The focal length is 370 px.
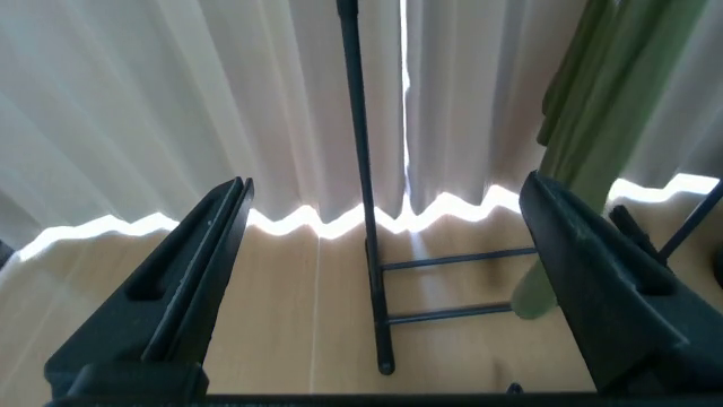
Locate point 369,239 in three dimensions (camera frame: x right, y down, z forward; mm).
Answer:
(24, 80, 784)

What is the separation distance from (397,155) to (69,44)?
74.8cm

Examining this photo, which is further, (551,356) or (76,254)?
(76,254)

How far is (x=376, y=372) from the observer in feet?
2.823

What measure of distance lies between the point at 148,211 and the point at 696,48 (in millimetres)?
1461

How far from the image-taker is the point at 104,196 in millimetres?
1066

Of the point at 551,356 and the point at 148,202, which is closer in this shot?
the point at 551,356

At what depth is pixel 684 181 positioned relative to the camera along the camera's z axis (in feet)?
3.536

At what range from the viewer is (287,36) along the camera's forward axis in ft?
2.433

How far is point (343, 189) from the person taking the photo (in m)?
1.084

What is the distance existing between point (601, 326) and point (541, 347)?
34.69 inches

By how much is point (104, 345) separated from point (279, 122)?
886 mm

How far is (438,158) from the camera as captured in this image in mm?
1012

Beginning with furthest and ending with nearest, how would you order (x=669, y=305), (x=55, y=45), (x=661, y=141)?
(x=661, y=141) > (x=55, y=45) > (x=669, y=305)

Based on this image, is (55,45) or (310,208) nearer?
(55,45)

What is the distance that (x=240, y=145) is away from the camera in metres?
0.973

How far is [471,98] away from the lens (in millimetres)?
868

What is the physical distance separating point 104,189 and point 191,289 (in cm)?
115.9

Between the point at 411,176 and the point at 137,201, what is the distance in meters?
0.809

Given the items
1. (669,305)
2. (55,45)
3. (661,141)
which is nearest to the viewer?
(669,305)

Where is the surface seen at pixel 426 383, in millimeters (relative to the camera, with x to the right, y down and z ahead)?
(153, 413, 832)

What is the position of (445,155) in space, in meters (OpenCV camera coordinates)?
(0.237, -0.124, 1.013)

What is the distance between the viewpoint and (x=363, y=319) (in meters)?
0.952
